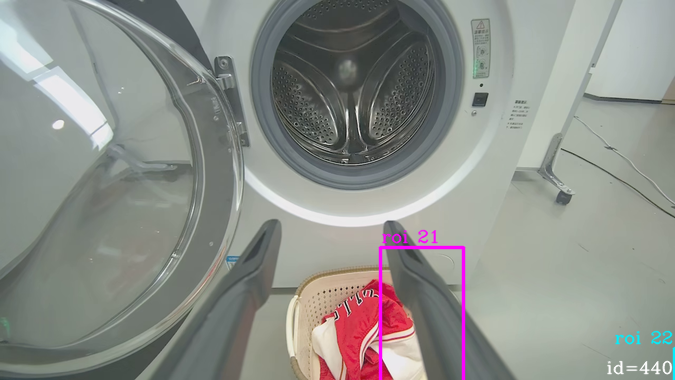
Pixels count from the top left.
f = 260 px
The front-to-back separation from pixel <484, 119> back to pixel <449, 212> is 8.3 cm.
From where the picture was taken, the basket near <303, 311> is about 47.9 cm away.
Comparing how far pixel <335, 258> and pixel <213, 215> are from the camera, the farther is pixel <335, 258>.
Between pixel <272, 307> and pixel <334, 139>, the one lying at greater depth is pixel <334, 139>.
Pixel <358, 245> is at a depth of 54.2 cm.
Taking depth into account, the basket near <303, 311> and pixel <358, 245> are 16.6 cm apart.
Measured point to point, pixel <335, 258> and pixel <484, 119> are 39.4 cm apart.
